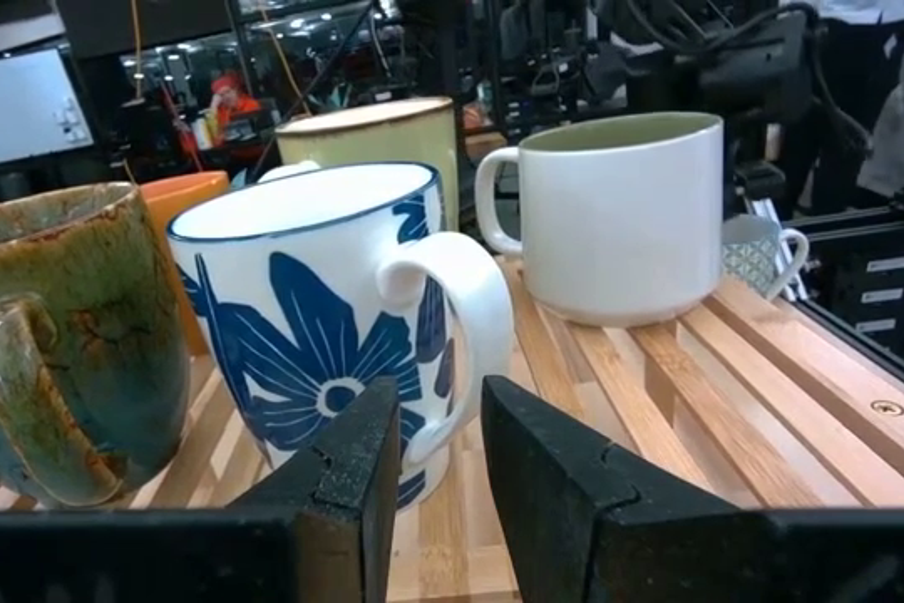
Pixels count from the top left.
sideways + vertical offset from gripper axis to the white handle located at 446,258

0.3 centimeters right, then 2.2 centimeters up

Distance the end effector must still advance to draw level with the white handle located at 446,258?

3.0 centimeters

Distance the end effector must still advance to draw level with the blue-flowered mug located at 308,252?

3.6 centimeters

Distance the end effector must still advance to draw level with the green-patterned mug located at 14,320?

3.5 centimeters

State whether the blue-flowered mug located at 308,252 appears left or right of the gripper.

left

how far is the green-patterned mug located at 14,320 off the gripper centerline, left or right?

10.9 centimeters left

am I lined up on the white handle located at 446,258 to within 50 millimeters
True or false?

true

